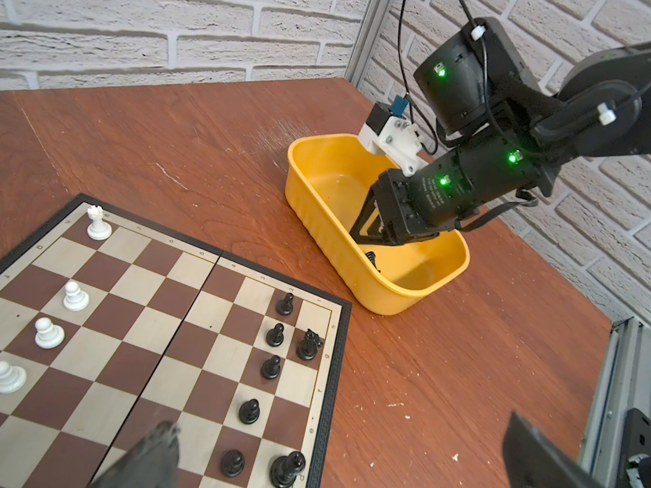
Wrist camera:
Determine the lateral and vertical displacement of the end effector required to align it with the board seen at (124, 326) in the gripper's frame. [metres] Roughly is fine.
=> left by 0.17 m, down by 0.09 m
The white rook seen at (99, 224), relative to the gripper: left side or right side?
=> left
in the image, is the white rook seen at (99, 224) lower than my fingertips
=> no
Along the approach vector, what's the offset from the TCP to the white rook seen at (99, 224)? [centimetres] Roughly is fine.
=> 22 cm
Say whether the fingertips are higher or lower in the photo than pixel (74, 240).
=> lower
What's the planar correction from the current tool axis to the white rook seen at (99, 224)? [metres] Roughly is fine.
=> left by 0.22 m, down by 0.03 m
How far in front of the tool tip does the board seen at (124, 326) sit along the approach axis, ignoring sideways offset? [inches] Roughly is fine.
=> 6 in
